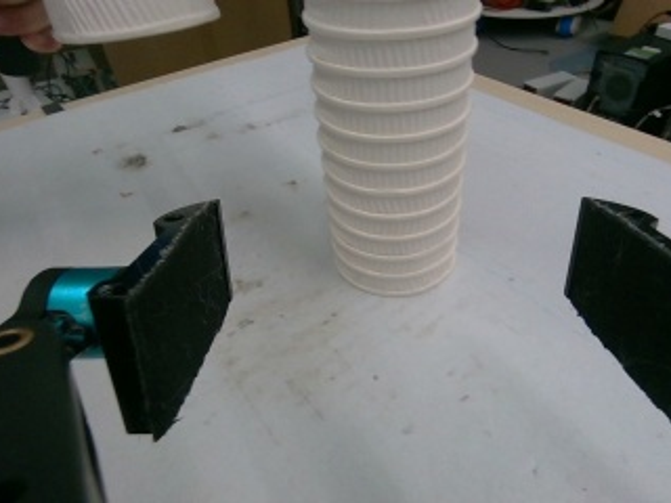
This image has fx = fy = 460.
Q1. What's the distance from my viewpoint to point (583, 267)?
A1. 10.0 centimeters.

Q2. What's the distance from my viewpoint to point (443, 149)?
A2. 21.4 centimeters.

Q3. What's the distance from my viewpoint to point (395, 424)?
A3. 21.0 centimeters.

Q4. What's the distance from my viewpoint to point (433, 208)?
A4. 23.2 centimeters.

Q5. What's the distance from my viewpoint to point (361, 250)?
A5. 25.5 centimeters.

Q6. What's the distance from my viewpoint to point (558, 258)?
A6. 28.0 centimeters.

